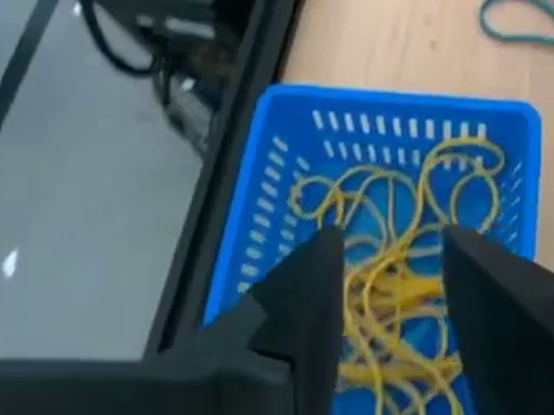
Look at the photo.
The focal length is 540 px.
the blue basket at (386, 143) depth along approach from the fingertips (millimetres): 130
